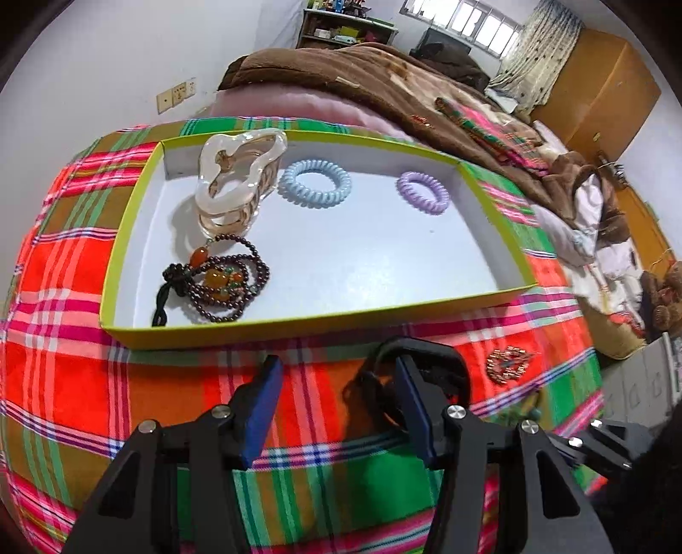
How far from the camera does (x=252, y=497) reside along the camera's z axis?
89 mm

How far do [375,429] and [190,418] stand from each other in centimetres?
9.2

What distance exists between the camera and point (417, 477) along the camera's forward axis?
11.0cm

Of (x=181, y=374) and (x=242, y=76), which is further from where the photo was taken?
(x=242, y=76)

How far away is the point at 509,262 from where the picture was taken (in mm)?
188

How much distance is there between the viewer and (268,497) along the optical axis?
3.60 inches

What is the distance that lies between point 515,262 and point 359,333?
5.94 inches

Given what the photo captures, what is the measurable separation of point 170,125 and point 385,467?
13.60 inches

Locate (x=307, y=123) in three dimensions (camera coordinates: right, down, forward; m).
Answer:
(-0.031, -0.180, 0.235)

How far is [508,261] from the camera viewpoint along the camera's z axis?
0.188 metres

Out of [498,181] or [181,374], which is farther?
[498,181]

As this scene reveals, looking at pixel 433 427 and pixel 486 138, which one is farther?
pixel 486 138

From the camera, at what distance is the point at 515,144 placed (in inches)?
24.17

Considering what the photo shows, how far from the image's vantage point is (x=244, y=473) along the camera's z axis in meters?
0.095

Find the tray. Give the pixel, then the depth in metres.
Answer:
(299, 330), 0.119 metres

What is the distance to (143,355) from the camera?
4.11 inches

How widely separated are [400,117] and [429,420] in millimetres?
445

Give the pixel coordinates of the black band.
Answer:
(419, 347)

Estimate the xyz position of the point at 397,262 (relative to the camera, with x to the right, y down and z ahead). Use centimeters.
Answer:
(4.1, -2.1, 17.4)
